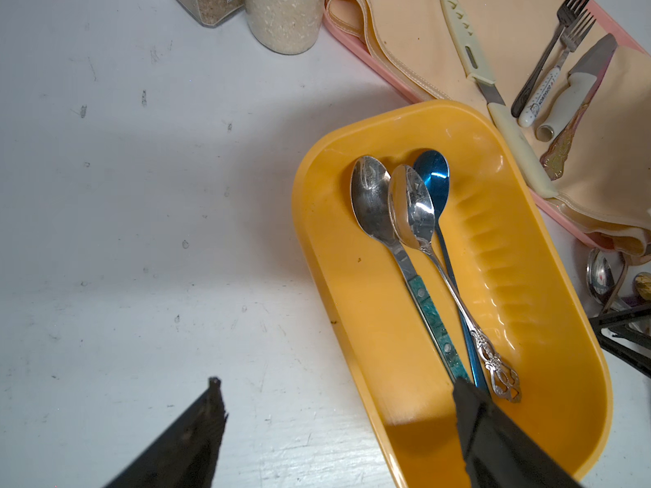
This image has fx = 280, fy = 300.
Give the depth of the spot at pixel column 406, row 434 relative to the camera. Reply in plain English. The spot at pixel column 406, row 434 has a depth from the camera of 21.2 centimetres.
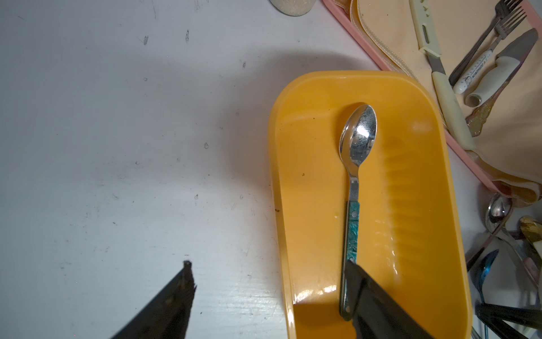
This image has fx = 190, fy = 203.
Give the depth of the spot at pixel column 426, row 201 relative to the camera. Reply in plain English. The spot at pixel column 426, row 201 has a depth from the camera of 18.5 centimetres.
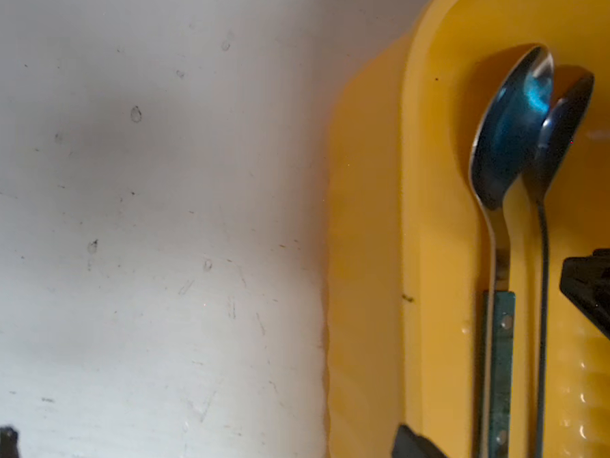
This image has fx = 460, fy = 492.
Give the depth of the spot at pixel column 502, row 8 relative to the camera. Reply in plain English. The spot at pixel column 502, row 8 has a depth from the camera of 17.9 centimetres.
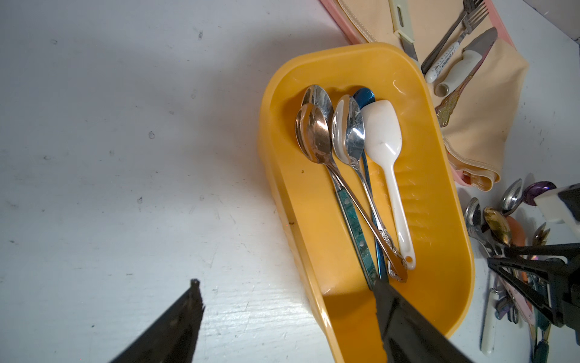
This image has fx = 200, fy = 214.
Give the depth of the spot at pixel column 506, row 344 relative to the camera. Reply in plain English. The spot at pixel column 506, row 344 has a depth from the camera of 31.6 centimetres.
